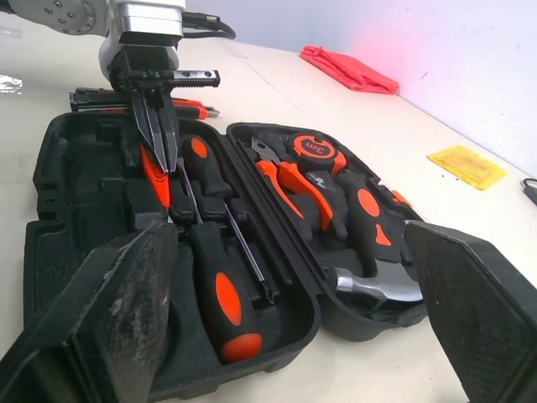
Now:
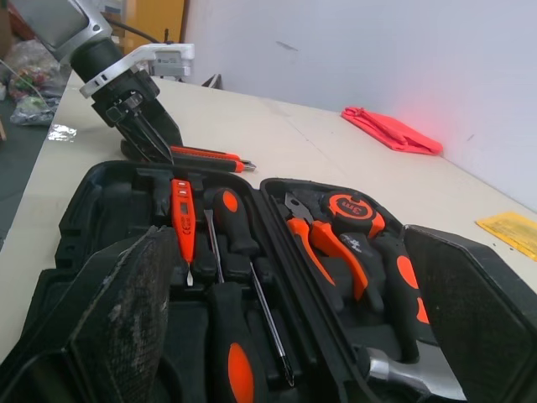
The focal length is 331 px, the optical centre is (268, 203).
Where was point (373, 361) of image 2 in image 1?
[340, 278]
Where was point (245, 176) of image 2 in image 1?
[210, 122]
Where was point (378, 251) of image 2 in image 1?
[341, 186]
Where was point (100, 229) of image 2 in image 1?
[73, 182]
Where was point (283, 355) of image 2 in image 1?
[262, 280]
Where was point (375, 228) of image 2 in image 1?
[337, 166]
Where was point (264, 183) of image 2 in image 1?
[230, 128]
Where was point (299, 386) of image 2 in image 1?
[278, 303]
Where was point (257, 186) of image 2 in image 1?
[223, 132]
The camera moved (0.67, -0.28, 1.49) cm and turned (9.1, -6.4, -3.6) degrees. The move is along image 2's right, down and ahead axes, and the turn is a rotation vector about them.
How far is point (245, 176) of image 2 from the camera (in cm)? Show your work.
Match in image 1: (210, 122)
Lens distortion: small
Without the rotation = (210, 122) rotated by (-9.1, 6.4, 3.6) degrees = (252, 175)
Disparity in x = 252 - 245 = 7 px, too small to triangulate
Depth by eye ~ 38.8 cm
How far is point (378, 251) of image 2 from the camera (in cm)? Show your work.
Match in image 1: (341, 186)
Lens distortion: small
Without the rotation = (341, 186) rotated by (-9.1, 6.4, 3.6) degrees = (381, 245)
Disparity in y = 245 - 251 = -6 px, too small to triangulate
Depth by eye ~ 28.1 cm
